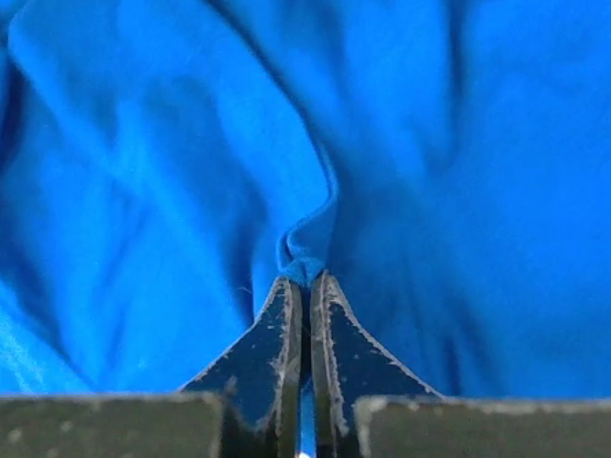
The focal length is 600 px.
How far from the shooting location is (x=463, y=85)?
17.1 centimetres

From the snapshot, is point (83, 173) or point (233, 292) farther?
point (83, 173)

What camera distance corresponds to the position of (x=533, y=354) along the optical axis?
6.56 inches

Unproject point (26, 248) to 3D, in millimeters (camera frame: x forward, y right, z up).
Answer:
(222, -103, -7)

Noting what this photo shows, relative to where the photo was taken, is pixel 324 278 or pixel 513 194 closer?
pixel 324 278

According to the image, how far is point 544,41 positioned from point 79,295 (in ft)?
0.574

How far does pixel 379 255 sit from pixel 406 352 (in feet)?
0.100

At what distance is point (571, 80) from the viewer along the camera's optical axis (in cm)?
16.2

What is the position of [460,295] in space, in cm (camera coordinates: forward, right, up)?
(17.3, 4.5, -1.9)

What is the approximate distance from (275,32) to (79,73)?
2.76 inches

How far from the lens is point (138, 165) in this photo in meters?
0.199

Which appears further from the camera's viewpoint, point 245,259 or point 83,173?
point 83,173

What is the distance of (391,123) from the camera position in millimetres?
175

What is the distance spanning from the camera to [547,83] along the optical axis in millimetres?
164

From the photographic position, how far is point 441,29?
168mm

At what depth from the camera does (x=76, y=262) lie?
217mm

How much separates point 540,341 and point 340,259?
0.062 m

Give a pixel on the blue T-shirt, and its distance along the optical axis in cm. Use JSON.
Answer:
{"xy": [149, 164], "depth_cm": 19.5}
